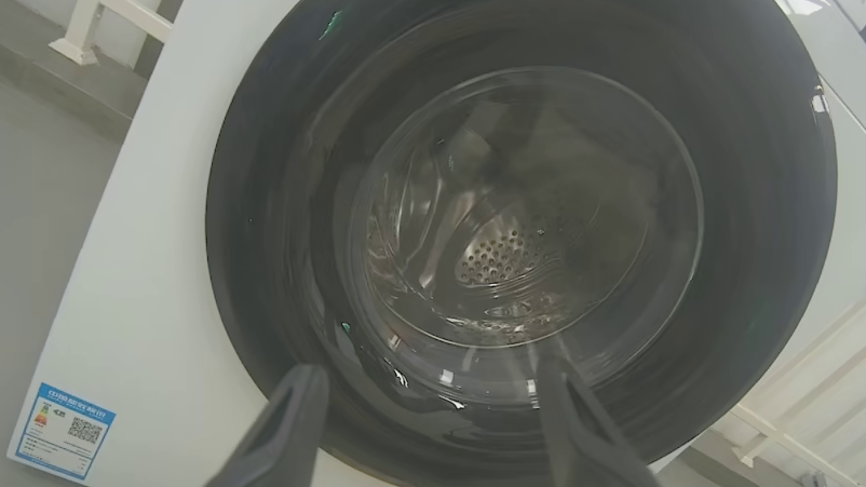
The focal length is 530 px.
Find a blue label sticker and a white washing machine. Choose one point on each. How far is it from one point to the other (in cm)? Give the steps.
Blue label sticker: at (69, 422), depth ≈ 48.8 cm
White washing machine: at (491, 144), depth ≈ 43.0 cm
Gap across the image ≈ 45.8 cm
Depth gap = 48.8 - 43.0 = 5.8 cm
Straight-line distance = √(gap across the image² + depth gap²) = √(45.8² + 5.8²) = 46.2 cm
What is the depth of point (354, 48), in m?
0.33
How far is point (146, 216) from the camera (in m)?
0.39
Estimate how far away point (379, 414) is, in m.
0.48
